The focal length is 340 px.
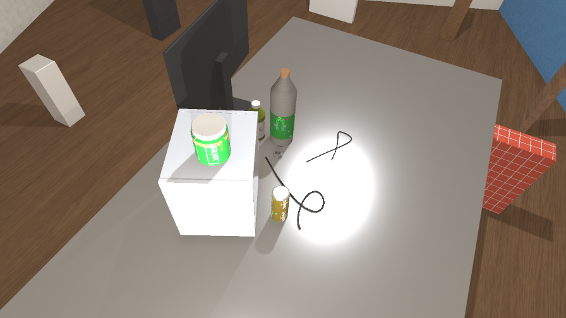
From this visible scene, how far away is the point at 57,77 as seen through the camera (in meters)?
2.205

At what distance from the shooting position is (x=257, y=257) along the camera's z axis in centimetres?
99.4

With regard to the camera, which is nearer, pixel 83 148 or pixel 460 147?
pixel 460 147

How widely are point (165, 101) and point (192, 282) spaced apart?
1.994 meters

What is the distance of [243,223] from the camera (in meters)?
0.968

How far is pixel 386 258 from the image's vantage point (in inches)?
39.74

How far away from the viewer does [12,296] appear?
170.7cm

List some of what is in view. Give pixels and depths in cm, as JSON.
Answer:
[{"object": "jar", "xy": [210, 139], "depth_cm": 77.1}, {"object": "can", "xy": [280, 203], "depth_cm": 97.8}, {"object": "monitor", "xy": [209, 58], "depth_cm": 108.4}]

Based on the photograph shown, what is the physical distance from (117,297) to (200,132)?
52.1 centimetres

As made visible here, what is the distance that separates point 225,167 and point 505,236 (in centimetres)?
194.7

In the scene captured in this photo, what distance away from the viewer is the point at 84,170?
220.8 cm

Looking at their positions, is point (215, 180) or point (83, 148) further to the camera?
point (83, 148)

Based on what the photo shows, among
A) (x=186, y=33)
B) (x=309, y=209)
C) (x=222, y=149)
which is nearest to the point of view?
(x=222, y=149)

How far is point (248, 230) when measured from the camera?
1.005 m

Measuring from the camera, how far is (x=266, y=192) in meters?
1.136

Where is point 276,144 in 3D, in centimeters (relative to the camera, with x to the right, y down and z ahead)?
(-2.5, -5.5, 126.0)

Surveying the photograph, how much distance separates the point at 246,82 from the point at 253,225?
0.742m

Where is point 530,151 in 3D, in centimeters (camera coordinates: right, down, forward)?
(126.8, -4.1, 173.5)
